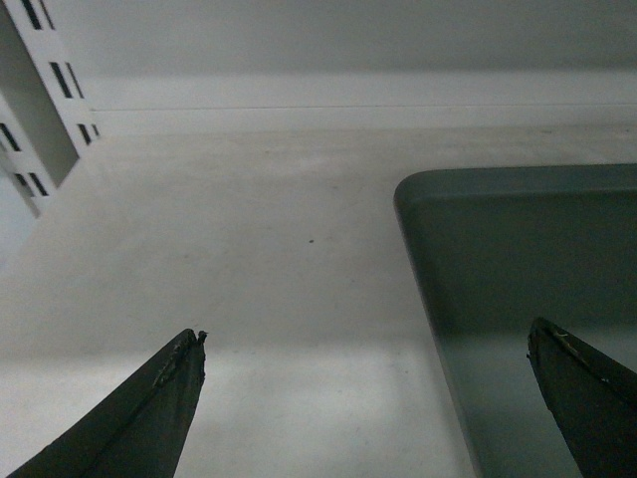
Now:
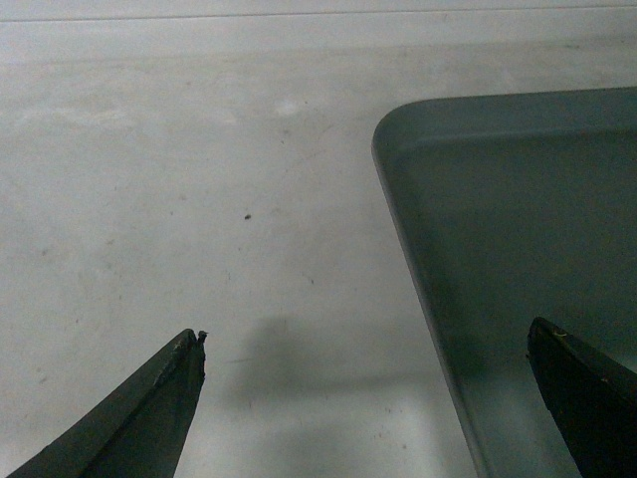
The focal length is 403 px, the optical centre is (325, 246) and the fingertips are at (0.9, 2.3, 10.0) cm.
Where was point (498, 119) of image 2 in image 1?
[483, 185]
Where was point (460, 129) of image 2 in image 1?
[456, 190]
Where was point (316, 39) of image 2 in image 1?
[356, 123]
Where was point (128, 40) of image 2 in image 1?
[225, 121]
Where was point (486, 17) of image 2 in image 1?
[480, 110]
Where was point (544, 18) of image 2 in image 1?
[525, 111]
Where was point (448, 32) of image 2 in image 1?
[451, 120]
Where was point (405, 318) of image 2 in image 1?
[412, 304]
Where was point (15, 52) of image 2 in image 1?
[151, 128]
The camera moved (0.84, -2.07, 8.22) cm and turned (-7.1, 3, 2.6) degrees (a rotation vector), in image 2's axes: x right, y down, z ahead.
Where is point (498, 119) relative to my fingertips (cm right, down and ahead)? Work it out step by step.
In image 1: (483, 185)
Lens distortion: small
With the camera's turn undone = (483, 185) rotated by (7.1, -3, -2.6) degrees = (459, 128)
Disparity in x = 459 - 498 = -39 px
Pixels from centre = 459 - 325 = 134 px
Depth = (focal length * move right - pixels from centre * move ahead) / disparity = (403 * 0.84 - 134 * 8.22) / (-39) = (338.52 - 1101.48) / (-39) = -762.96 / (-39) = 19.6 cm
Right of the camera = (x - centre x) * depth / focal length = (498 - 325) * 19.6 / 403 = 8.4 cm
Down from the camera = (y - centre y) * depth / focal length = (119 - 246) * 19.6 / 403 = -6.2 cm
From the fingertips = (right, down, depth) - fingertips = (8.4, -6.2, 19.6) - (0.9, 2.3, 10.0) = (7.5, -8.5, 9.6) cm
Would the fingertips close on that exact spot? no
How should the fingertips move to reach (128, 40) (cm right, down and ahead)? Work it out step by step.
In image 1: (225, 121)
Lens distortion: small
With the camera's turn undone = (225, 121) rotated by (7.1, -3, -2.6) degrees = (190, 67)
Disparity in x = 190 - 128 = 62 px
Pixels from centre = 190 - 325 = -135 px
Depth = (focal length * move right - pixels from centre * move ahead) / disparity = (403 * 0.84 - (-135) * 8.22) / 62 = (338.52 - (-1109.7)) / 62 = 1448.22 / 62 = 23.4 cm
Right of the camera ~ -11.5 cm
Down from the camera ~ -12.1 cm
From the fingertips = (right, down, depth) - fingertips = (-11.5, -12.1, 23.4) - (0.9, 2.3, 10.0) = (-12.4, -14.4, 13.4) cm
Would the fingertips close on that exact spot? no
